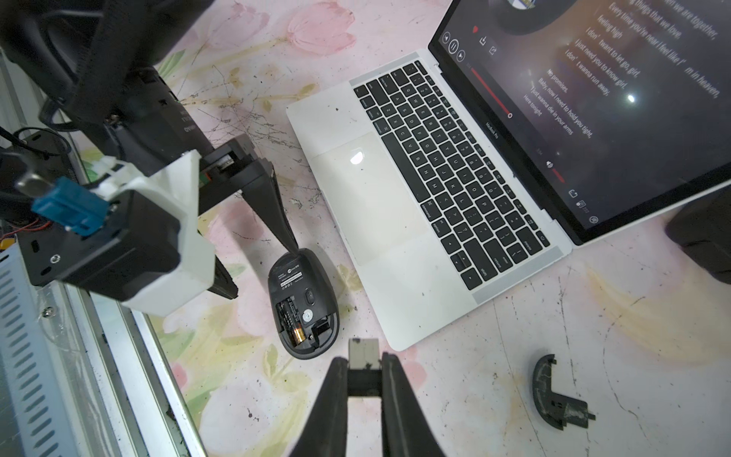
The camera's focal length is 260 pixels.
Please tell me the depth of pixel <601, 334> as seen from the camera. 9.7 inches
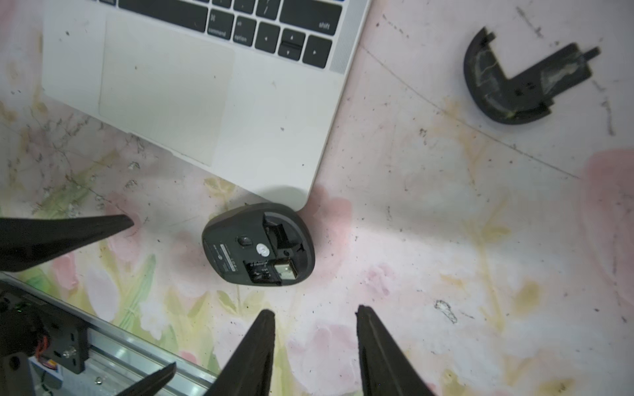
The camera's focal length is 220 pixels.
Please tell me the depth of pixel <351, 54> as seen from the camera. 5.5 inches
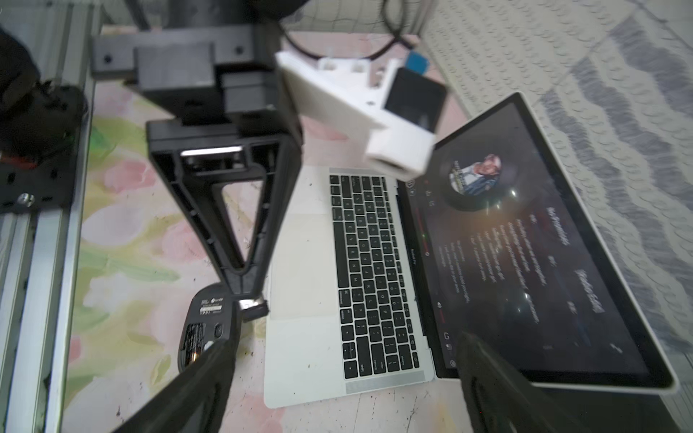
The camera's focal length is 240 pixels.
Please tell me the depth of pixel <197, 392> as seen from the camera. 2.9 inches
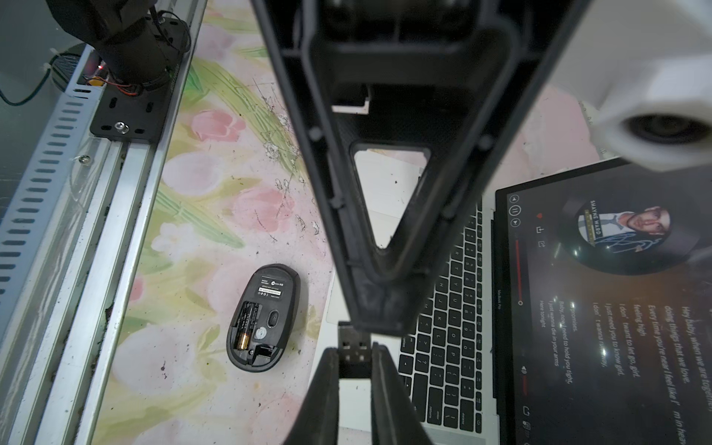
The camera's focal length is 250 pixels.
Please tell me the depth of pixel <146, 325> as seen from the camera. 9.9 inches
